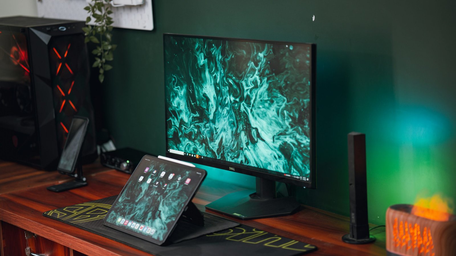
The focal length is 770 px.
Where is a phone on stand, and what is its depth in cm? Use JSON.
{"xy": [73, 156], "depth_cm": 211.1}
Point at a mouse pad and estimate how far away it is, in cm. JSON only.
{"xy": [186, 239], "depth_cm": 169.6}
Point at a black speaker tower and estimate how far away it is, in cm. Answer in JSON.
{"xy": [357, 191], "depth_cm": 165.2}
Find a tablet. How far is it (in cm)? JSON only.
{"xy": [154, 199], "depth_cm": 174.3}
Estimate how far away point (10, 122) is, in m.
2.319
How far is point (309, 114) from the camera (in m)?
1.697
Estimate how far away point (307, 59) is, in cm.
167.7
